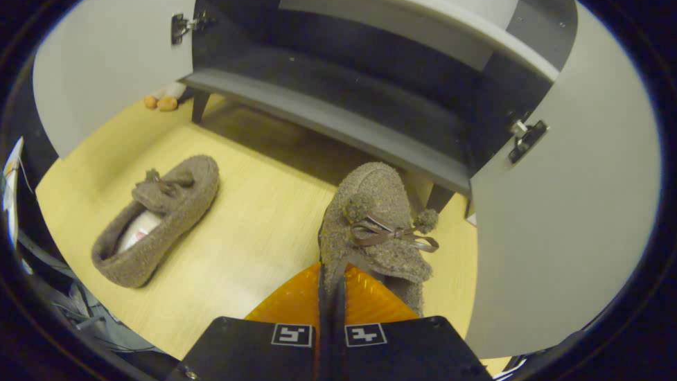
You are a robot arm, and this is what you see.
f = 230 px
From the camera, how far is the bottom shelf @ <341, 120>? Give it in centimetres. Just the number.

25.1

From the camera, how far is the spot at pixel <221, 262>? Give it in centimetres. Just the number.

21.7

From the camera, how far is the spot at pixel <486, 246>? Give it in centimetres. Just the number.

17.7

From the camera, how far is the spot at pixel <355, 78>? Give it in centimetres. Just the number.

35.1

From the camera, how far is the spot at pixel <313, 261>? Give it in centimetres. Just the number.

25.2

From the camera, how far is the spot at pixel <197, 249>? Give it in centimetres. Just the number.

21.7

